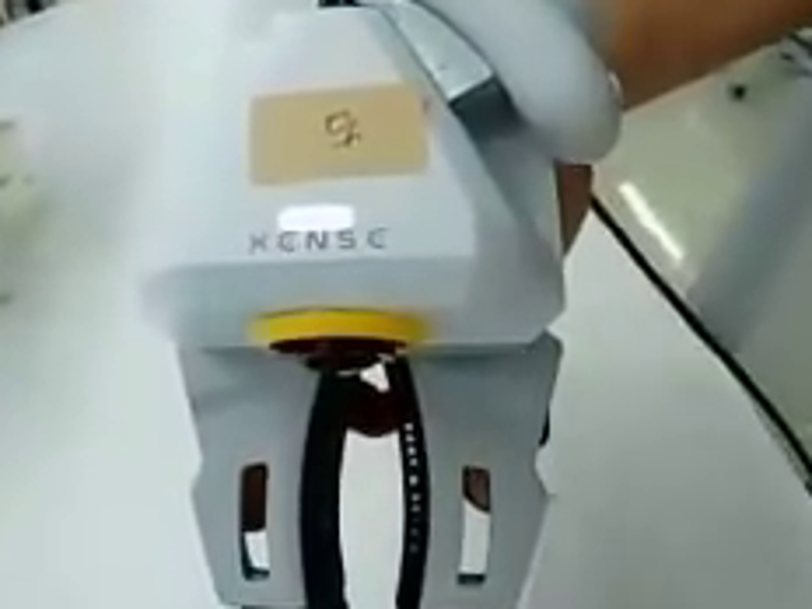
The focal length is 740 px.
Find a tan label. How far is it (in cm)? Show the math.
Pixel: (320, 131)
Edge pixels: (250, 140), (425, 127)
Size in the image = sqrt((425 - 250)^2 + (140 - 127)^2) = 175 px
Physical size: about 2.5 cm
Depth = focal length * physical size / size in the image = 740 * 2.5 / 175 = 10.6 cm
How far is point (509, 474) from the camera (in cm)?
15.6
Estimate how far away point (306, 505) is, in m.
0.165
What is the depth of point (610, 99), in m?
0.106
